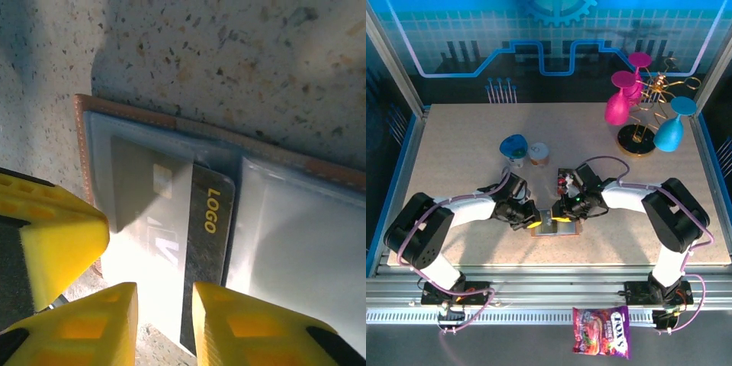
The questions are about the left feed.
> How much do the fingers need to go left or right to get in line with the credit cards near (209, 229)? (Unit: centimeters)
1.4 centimeters right
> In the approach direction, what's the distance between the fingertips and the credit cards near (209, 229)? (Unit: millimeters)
11 millimeters
